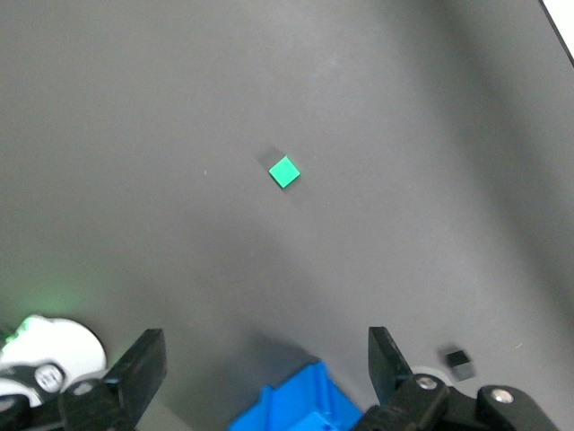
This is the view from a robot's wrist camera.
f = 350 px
The up/down move of the end effector in its own frame that lines it up with the green cube near (283, 172) is 4 inches up.
Along the gripper's pointing direction, the green cube near (283, 172) lies ahead of the fingertips by 15 inches.
